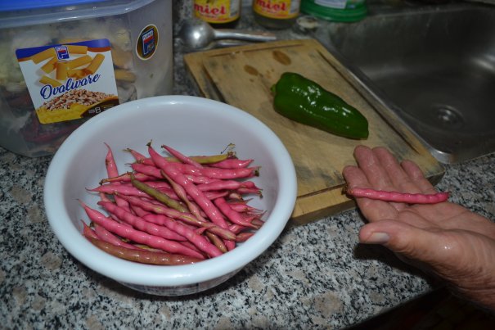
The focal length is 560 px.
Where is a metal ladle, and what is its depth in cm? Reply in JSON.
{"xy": [210, 34], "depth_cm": 81.1}
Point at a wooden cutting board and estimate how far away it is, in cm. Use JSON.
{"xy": [302, 140], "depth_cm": 67.6}
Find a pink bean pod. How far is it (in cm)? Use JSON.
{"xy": [139, 235], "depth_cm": 52.2}
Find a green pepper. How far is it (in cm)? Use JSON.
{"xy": [317, 107], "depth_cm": 69.3}
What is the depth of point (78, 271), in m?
0.54
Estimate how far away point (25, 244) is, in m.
0.55
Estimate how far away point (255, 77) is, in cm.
75.8
